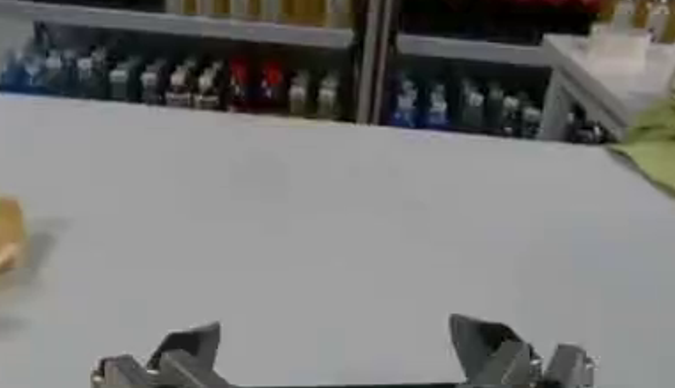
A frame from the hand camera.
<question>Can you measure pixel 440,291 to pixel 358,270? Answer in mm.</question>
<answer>~56 millimetres</answer>
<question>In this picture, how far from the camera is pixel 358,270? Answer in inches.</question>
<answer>~15.6 inches</answer>
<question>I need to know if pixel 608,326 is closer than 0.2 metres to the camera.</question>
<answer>no</answer>
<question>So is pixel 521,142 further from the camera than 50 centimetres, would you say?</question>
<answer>yes</answer>
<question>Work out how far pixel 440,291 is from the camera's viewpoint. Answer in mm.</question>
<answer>~385 millimetres</answer>
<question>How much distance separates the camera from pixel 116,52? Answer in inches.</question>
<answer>~59.5 inches</answer>
